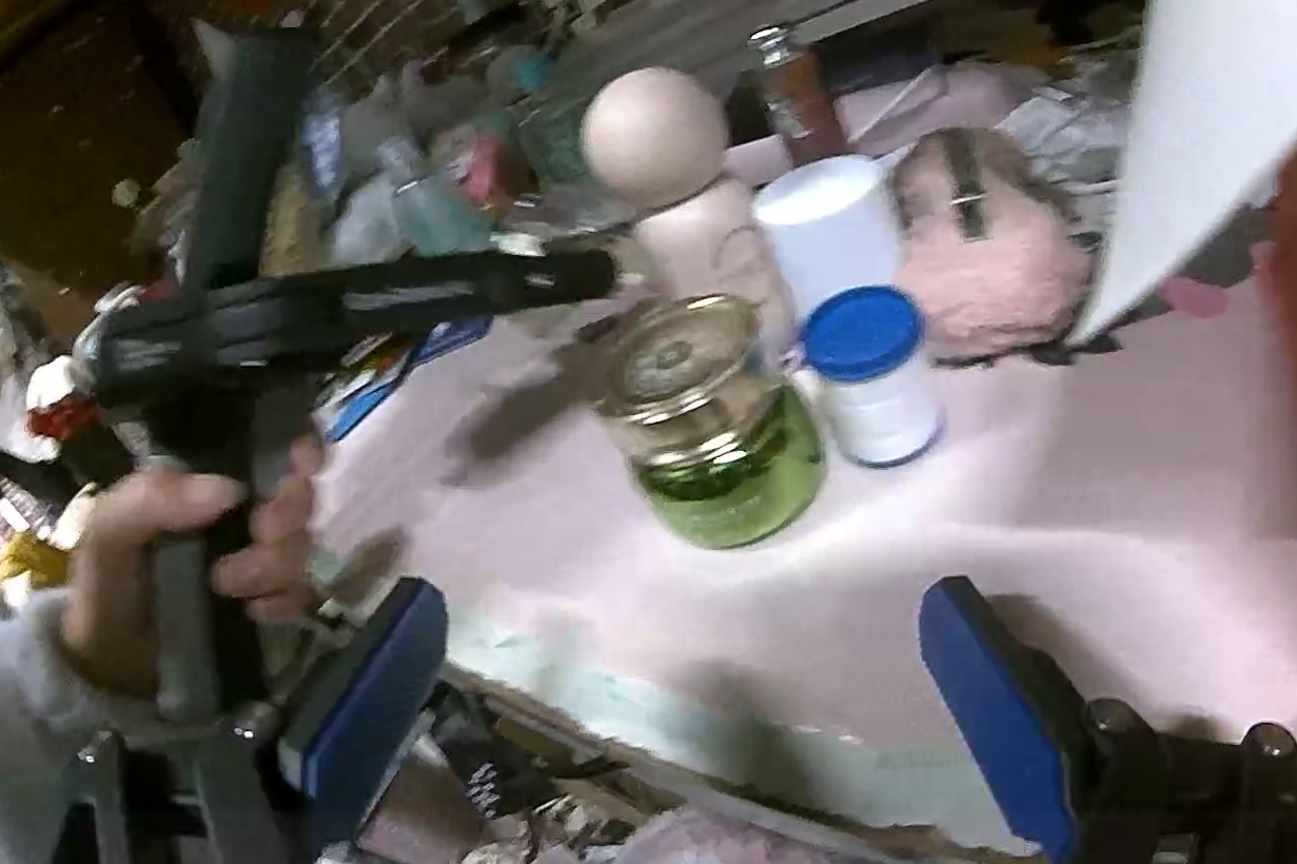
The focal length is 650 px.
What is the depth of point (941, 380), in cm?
16.9
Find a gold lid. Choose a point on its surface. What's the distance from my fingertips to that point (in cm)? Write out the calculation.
Where the fingertips would meet: pixel (691, 582), depth ~ 12.9 cm
Gold lid: pixel (689, 381), depth ~ 13.6 cm
Forward = object depth - fingertip depth = 13.6 - 12.9 = 0.7 cm
Right of the fingertips ~ 0.0 cm
Down from the fingertips ~ -4.1 cm
Total distance = sqrt(forward**2 + right**2 + down**2) = sqrt(0.7**2 + 0.0**2 + (-4.1)**2) = 4.2 cm
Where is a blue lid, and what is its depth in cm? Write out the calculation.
Pixel: (859, 334)
Edges: (803, 345), (923, 321)
Apparent size = sqrt((923 - 803)**2 + (345 - 321)**2) = 122 px
Real size ~ 2.8 cm
Depth = focal length * real size / apparent size = 650 * 2.8 / 122 = 14.9 cm
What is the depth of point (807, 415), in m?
0.153
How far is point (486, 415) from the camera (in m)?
0.271
